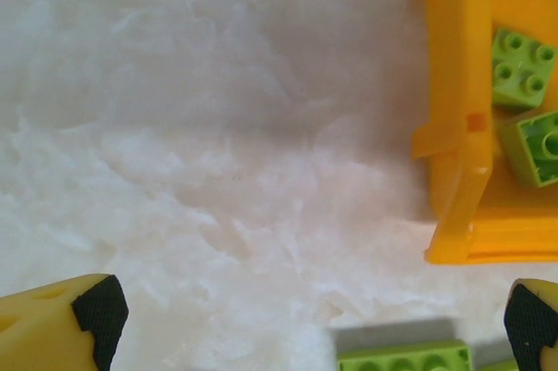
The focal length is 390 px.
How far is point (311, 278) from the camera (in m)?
0.201
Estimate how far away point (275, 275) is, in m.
0.201
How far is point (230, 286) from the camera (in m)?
0.201
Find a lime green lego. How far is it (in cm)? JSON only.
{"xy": [428, 364], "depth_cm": 18.7}
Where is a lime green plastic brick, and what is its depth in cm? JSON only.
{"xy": [549, 148], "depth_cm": 19.0}
